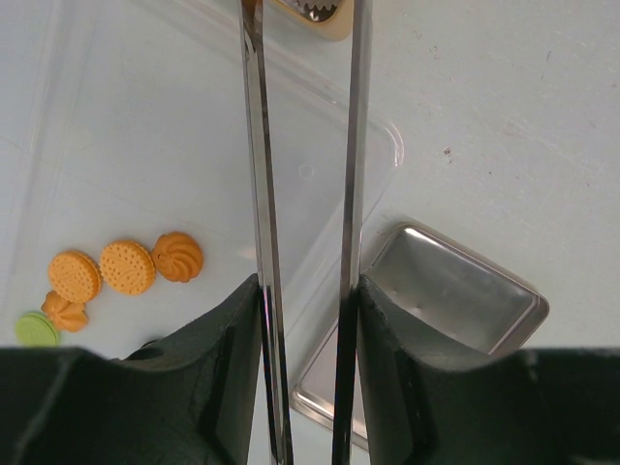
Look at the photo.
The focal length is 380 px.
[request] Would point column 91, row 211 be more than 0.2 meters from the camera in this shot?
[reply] Yes.
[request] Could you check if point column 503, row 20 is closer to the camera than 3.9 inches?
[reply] No.
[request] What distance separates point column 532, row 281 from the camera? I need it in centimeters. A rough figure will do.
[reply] 26
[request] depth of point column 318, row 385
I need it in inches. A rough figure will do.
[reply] 13
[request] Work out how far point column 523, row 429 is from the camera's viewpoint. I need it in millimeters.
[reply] 36
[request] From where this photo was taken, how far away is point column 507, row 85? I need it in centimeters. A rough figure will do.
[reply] 22
